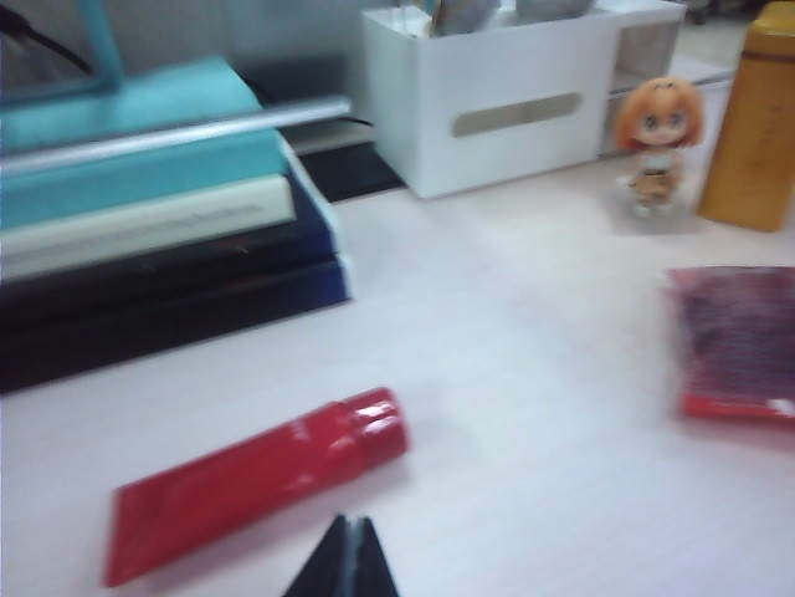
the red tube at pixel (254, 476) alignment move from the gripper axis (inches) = left by 2.1, down by 3.6
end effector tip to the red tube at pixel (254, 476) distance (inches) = 5.7
